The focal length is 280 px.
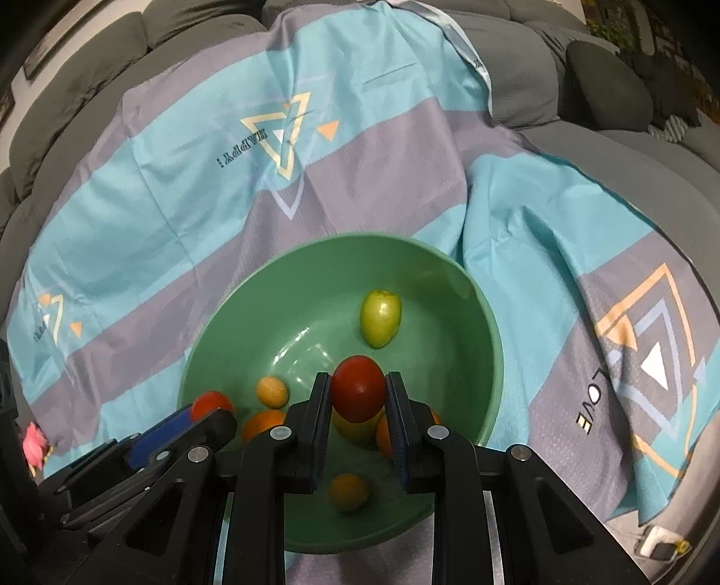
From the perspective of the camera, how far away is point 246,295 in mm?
215

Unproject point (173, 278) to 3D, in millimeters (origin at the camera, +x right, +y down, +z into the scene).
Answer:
(-295, -47, 370)

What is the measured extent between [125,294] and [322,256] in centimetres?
39.5

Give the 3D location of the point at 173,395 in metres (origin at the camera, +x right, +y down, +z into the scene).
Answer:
(-0.223, 0.105, 0.268)

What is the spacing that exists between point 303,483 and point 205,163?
1.374 feet

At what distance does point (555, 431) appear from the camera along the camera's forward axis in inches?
6.06

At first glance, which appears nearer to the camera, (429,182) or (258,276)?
(258,276)

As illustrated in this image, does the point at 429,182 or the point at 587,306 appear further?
the point at 429,182

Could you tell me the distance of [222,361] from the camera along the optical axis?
8.07 inches

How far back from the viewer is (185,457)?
63 mm

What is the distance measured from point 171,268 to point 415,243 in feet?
1.273

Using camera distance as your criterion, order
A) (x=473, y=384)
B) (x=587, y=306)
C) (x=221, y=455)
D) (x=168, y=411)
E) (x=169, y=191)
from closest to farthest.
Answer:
(x=221, y=455)
(x=473, y=384)
(x=587, y=306)
(x=168, y=411)
(x=169, y=191)

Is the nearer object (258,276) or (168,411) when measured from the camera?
(258,276)

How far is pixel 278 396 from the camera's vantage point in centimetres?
21.3

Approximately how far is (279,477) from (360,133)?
14.91 inches

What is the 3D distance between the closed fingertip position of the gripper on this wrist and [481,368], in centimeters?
6.7

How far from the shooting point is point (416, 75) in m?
0.295

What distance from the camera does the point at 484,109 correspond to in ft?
1.314

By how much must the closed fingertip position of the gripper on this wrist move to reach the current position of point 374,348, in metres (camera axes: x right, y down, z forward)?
(0.012, -0.004, 0.100)

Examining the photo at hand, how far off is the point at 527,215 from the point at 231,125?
1.338 ft

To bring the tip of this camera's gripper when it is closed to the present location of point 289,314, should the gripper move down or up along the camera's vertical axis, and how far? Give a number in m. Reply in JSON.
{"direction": "up", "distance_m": 0.031}

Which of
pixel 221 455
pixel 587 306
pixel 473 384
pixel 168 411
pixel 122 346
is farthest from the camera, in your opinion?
pixel 122 346

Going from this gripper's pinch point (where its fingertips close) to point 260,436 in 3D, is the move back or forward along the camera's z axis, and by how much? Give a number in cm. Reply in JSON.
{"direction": "back", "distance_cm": 5.3}

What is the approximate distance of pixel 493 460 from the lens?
70 mm

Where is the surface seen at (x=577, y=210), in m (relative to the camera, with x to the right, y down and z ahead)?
(0.262, -0.117, 0.241)

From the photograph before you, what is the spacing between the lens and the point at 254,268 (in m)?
0.296

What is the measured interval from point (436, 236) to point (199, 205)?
0.335 meters
